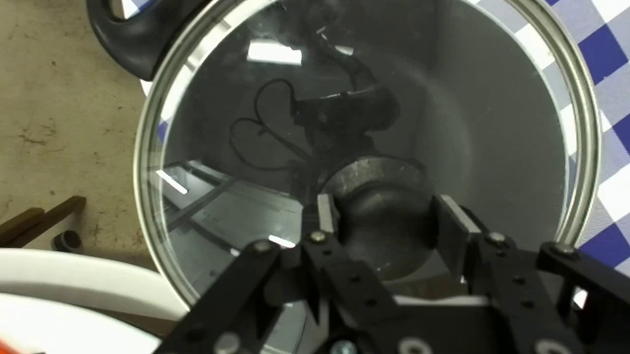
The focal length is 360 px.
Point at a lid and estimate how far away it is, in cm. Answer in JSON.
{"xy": [318, 95], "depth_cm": 18.9}
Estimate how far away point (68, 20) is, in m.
0.973
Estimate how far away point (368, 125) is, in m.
0.195
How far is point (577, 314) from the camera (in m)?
0.120
